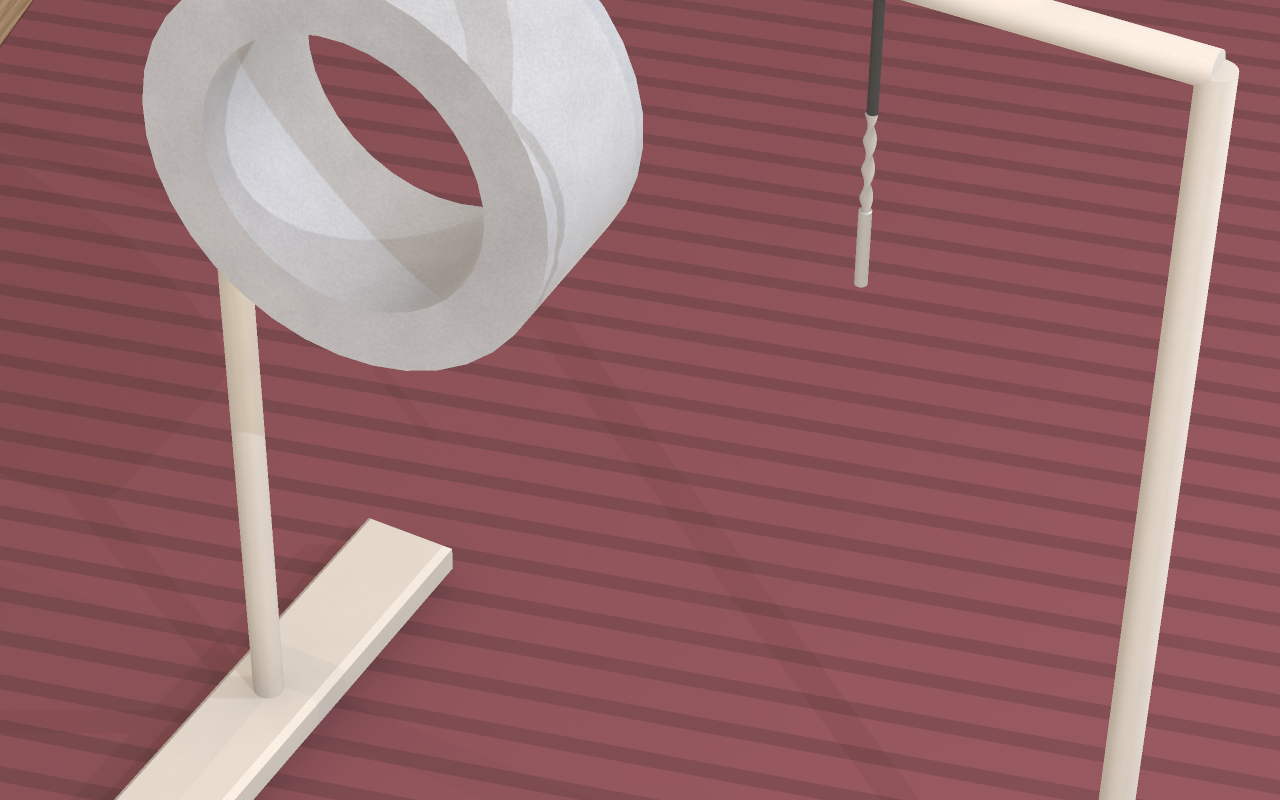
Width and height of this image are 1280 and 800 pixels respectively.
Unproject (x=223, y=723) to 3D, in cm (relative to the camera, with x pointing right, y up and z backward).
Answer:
(-12.1, -9.4, -100.9)

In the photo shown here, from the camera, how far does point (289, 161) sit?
0.854 m

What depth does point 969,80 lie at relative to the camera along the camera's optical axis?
50.90 inches

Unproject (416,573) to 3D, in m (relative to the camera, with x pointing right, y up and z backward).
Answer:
(-0.068, -0.053, -1.059)

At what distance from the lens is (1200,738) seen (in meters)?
1.028

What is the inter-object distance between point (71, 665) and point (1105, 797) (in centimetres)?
33.8

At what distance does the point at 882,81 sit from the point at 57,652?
0.407m

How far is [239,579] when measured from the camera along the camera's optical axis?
42.44 inches

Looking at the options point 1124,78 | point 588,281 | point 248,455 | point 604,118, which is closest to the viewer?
point 604,118

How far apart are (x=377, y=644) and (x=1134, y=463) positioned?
25.7 cm

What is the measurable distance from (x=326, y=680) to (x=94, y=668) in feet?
0.248

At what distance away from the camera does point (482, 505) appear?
1.106 metres

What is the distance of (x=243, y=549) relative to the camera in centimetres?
98.2

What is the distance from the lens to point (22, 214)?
122.3 cm

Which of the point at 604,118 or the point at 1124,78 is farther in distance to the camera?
the point at 1124,78

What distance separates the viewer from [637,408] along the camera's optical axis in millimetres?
1144

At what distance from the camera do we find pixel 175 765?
3.266 ft

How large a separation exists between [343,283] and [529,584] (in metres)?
0.253

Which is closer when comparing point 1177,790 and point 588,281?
point 1177,790

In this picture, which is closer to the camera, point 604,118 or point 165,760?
point 604,118

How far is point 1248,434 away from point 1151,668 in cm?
30.8

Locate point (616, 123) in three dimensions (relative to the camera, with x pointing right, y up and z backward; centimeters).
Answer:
(-0.5, 6.4, -81.2)

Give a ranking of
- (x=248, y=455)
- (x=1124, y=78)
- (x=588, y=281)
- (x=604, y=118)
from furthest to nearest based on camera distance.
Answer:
(x=1124, y=78) → (x=588, y=281) → (x=248, y=455) → (x=604, y=118)
